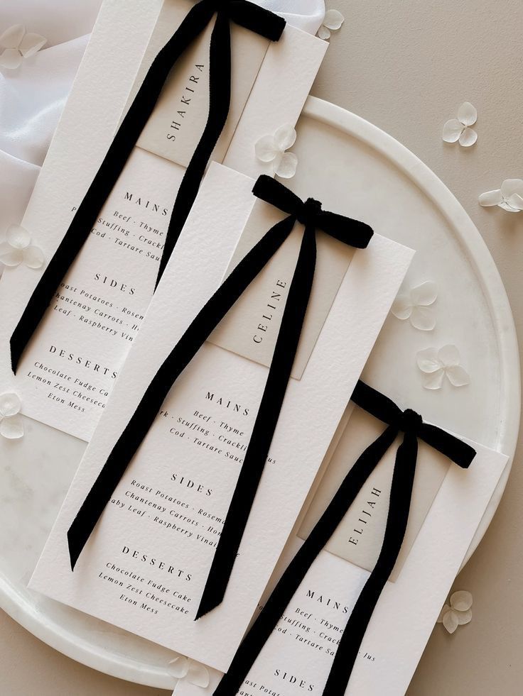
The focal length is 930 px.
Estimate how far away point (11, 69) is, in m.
0.461
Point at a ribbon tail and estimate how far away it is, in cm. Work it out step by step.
Position in the image: (261, 426)
Opposite edges: (202, 616), (313, 230)
Size in the image = √((313 - 202)² + (616 - 230)²) = 402 px
Real size ≈ 18.2 cm
Distance = focal length · real size / size in the image = 930 · 18.2 / 402 = 42.1 cm
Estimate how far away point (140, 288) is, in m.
0.440
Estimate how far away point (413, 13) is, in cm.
48.1
